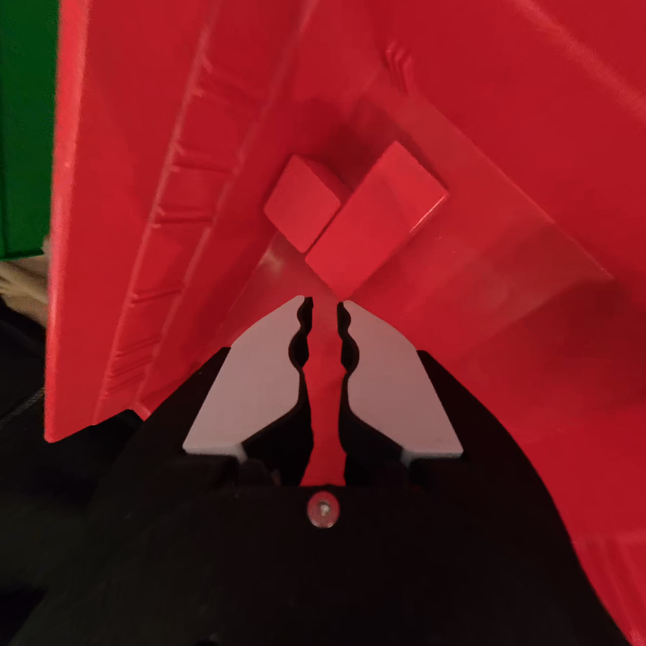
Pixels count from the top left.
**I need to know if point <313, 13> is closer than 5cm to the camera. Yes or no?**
no

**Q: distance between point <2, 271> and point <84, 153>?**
Best guess: 37.4cm.

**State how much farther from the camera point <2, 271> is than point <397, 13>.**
About 22.4cm.

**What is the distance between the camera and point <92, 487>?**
Close to 27.3cm.

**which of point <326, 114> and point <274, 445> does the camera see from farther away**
Point <326, 114> is deeper.

